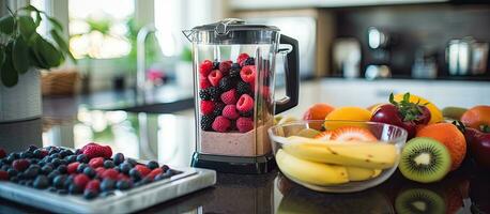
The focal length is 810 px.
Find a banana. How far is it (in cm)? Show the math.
Pixel: (342, 152)
Edges: (282, 146), (397, 157)
Span in pixels = √((397 - 282)² + (157 - 146)²) = 116 px
Physical span ≈ 16.6 cm
Distance from the camera = focal length × physical span / span in pixels = 810 × 16.6 / 116 = 115.9 cm
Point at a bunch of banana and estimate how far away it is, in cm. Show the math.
Pixel: (334, 161)
Edges: (276, 159), (396, 159)
Span in pixels = 396 - 276 = 120 px
Physical span ≈ 17.6 cm
Distance from the camera = focal length × physical span / span in pixels = 810 × 17.6 / 120 = 118.8 cm
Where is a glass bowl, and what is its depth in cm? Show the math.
Pixel: (332, 125)
Edges: (274, 151), (400, 152)
Span in pixels = √((400 - 274)² + (152 - 151)²) = 126 px
Physical span ≈ 20.1 cm
Distance from the camera = focal length × physical span / span in pixels = 810 × 20.1 / 126 = 129.2 cm
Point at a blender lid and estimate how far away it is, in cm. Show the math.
Pixel: (233, 27)
Edges: (192, 29), (276, 27)
Span in pixels = √((276 - 192)² + (29 - 27)²) = 84 px
Physical span ≈ 14.3 cm
Distance from the camera = focal length × physical span / span in pixels = 810 × 14.3 / 84 = 137.9 cm
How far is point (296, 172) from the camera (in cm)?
122.4
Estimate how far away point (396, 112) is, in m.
1.368
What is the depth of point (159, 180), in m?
1.197
